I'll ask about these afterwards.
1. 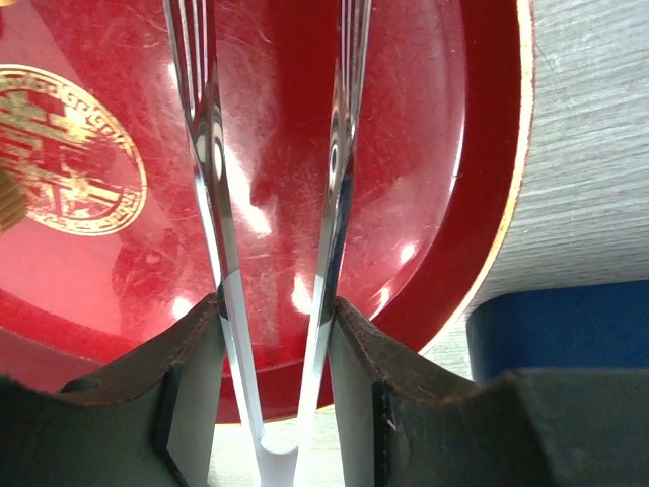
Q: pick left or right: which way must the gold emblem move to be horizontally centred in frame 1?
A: Right.
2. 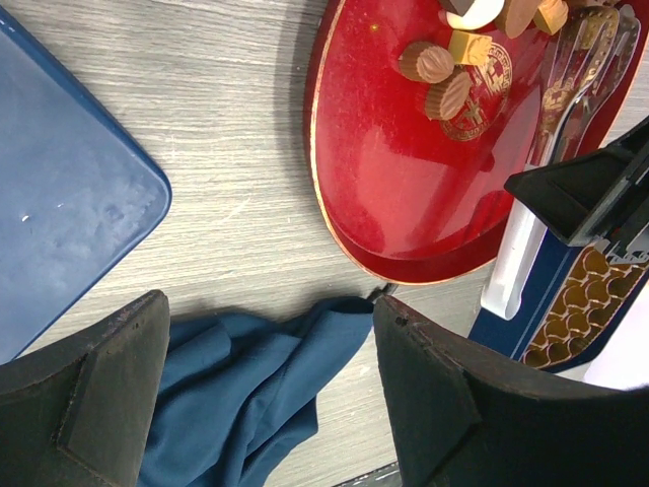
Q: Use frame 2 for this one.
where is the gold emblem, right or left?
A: Right.
